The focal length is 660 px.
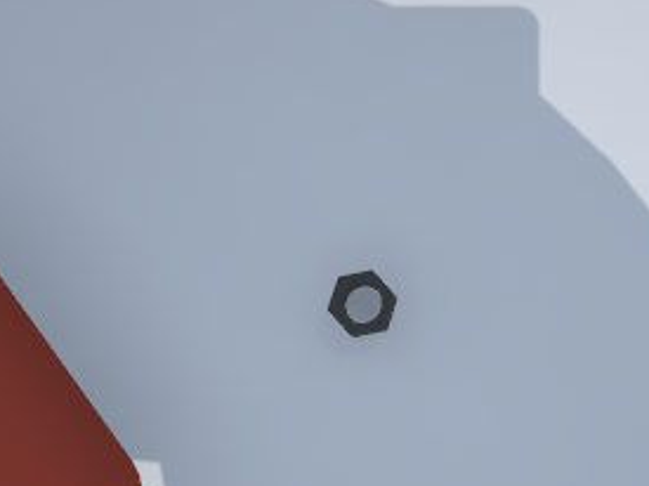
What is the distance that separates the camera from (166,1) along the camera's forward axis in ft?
0.693

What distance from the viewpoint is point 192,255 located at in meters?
0.196

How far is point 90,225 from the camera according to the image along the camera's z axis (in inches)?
7.98

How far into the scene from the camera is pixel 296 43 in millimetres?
203

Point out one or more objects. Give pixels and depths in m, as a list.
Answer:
- nut [343, 296]: 0.179 m

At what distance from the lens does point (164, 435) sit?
0.616ft

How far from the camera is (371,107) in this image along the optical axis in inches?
7.70
